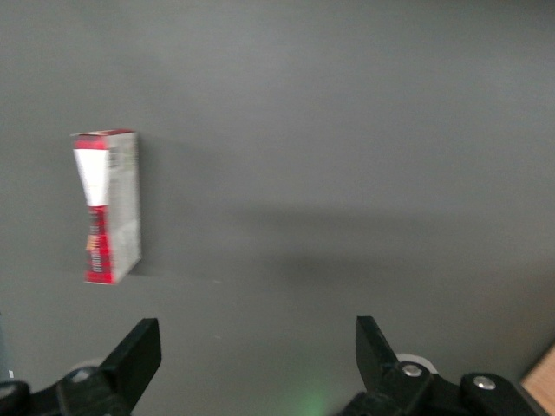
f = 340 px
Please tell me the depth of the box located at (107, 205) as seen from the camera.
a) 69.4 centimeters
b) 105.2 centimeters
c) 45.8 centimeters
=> c
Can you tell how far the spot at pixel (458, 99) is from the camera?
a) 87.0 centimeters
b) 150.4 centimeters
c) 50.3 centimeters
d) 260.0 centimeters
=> c
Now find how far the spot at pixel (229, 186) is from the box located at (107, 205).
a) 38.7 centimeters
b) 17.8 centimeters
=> b
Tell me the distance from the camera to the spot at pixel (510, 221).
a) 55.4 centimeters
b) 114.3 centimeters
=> a
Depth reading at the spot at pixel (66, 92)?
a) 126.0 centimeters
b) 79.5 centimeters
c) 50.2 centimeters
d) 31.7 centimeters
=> c
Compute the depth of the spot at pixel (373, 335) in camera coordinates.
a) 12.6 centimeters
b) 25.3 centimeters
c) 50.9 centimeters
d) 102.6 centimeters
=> a
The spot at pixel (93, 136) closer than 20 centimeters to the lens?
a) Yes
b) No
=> b
